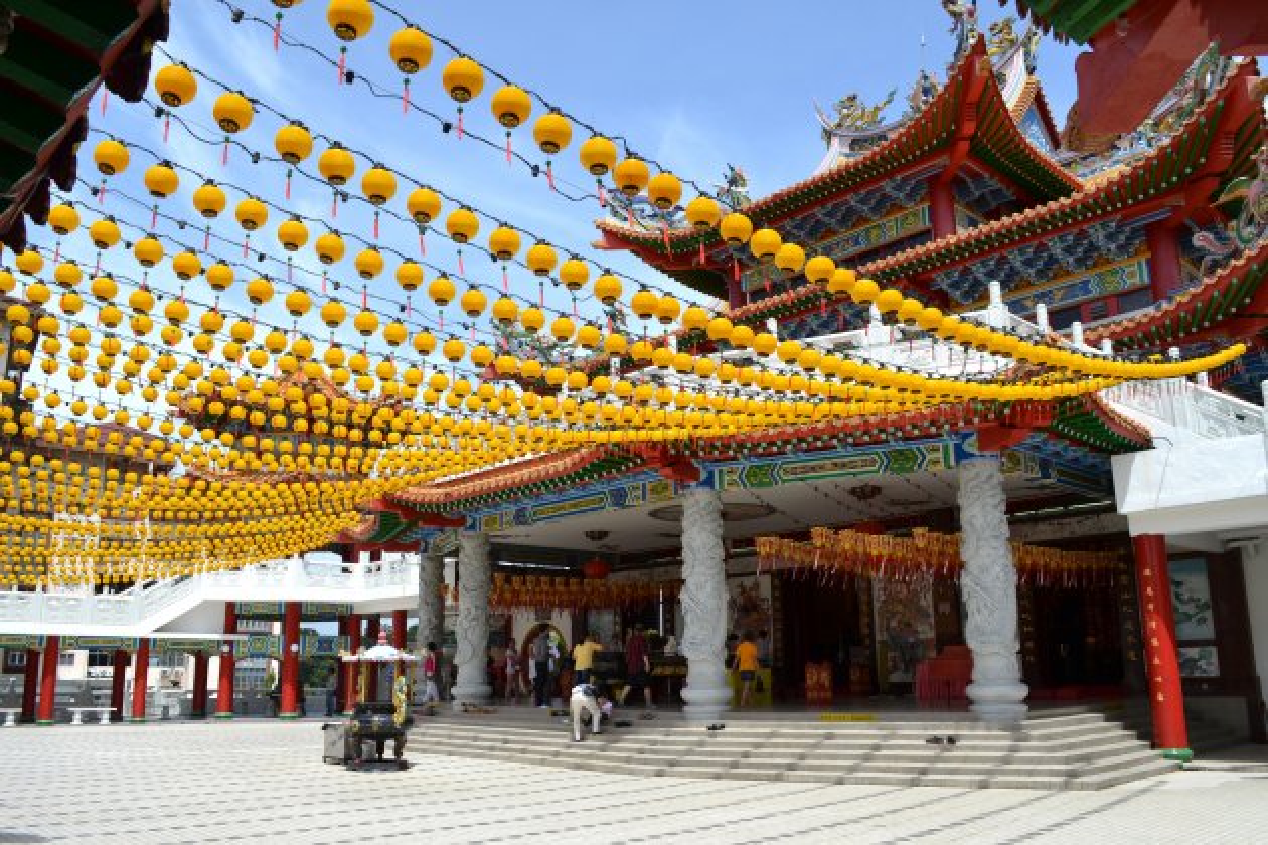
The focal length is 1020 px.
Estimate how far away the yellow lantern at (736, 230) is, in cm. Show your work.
Opposite edges: (718, 229), (753, 229)
Real span ~ 20.6 cm
Apparent span = 753 - 718 = 35 px
Distance = focal length * real span / apparent span = 1020 * 20.6 / 35 = 600.3 cm
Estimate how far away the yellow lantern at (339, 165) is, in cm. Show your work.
Opposite edges: (336, 144), (336, 185)
Real span ~ 21.1 cm
Apparent span = 185 - 144 = 41 px
Distance = focal length * real span / apparent span = 1020 * 21.1 / 41 = 524.9 cm
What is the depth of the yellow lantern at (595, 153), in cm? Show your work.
Opposite edges: (597, 135), (597, 176)
Real span ~ 21.7 cm
Apparent span = 176 - 135 = 41 px
Distance = focal length * real span / apparent span = 1020 * 21.7 / 41 = 539.9 cm
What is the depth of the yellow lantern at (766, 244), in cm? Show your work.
Opposite edges: (749, 243), (782, 243)
Real span ~ 19.8 cm
Apparent span = 782 - 749 = 33 px
Distance = focal length * real span / apparent span = 1020 * 19.8 / 33 = 612.0 cm
